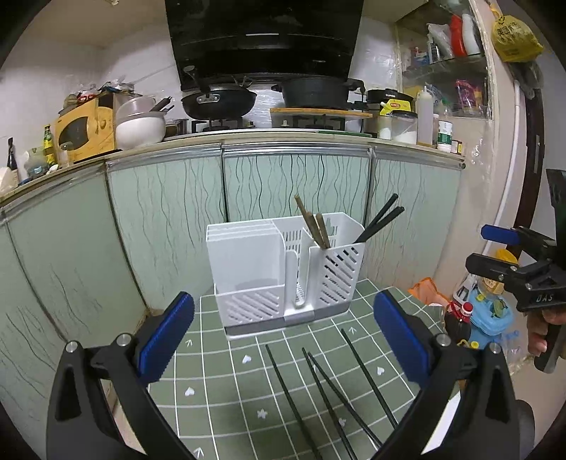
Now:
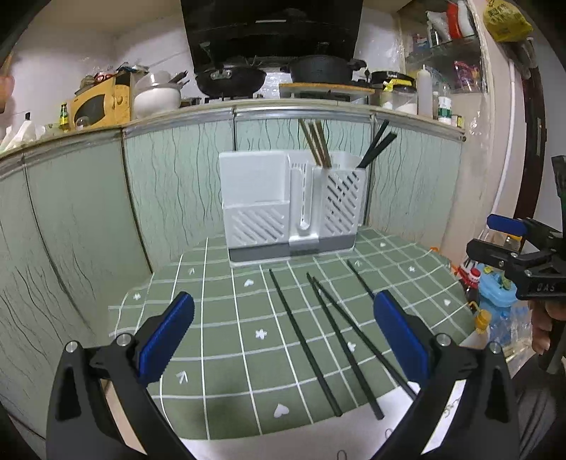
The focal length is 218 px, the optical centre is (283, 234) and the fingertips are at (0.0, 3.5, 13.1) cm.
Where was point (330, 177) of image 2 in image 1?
[327, 257]
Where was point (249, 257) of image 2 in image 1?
[245, 331]
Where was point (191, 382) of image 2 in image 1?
[207, 456]
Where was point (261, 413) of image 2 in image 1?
out of view
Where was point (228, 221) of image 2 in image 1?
[222, 305]
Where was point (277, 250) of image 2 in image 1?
[272, 324]
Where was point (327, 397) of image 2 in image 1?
out of view
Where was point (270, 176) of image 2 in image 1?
[263, 255]
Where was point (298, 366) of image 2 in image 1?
[296, 441]
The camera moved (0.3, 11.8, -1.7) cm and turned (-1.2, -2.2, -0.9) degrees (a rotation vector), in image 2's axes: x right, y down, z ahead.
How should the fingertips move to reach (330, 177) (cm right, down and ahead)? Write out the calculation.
In image 1: (327, 257)
Lens distortion: small
With the camera's turn undone = (327, 257) rotated by (1.2, 2.2, 0.9) degrees = (335, 253)
Parallax in y = 253 - 177 = 76 px
Pixels from centre = 253 - 234 = 19 px
Depth = (focal length × move down - pixels from centre × move ahead) / parallax = (218 × 11.8 - 19 × (-1.7)) / 76 = (2572.4 - (-32.3)) / 76 = 2604.7 / 76 = 34.3 cm
Right of the camera ≈ 7.7 cm
Down from the camera ≈ -9.3 cm
From the fingertips = (right, down, depth) - fingertips = (7.7, -9.3, 34.3) - (0.0, 3.5, 13.1) = (7.7, -12.8, 21.2) cm
Between the fingers? no
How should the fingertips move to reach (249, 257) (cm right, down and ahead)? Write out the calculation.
In image 1: (245, 331)
Lens distortion: too large to triangulate
Depth ≈ 36.3 cm
Right of the camera = (x - centre x) × depth / focal length = (249 - 283) × 36.3 / 218 = -5.7 cm
Down from the camera = (y - centre y) × depth / focal length = (257 - 234) × 36.3 / 218 = 3.8 cm
From the fingertips = (right, down, depth) - fingertips = (-5.7, 3.8, 36.3) - (0.0, 3.5, 13.1) = (-5.7, 0.3, 23.2) cm
Between the fingers? no
